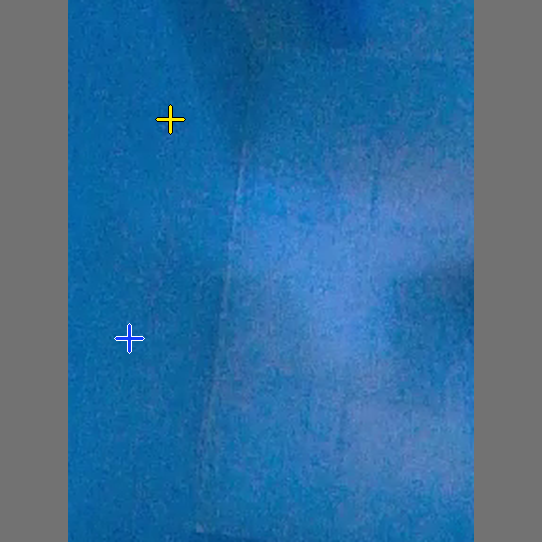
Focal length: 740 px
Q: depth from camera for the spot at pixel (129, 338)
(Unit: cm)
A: 14.0
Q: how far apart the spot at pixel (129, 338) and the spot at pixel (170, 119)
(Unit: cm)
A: 4.4
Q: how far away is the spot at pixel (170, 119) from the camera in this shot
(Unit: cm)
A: 15.1
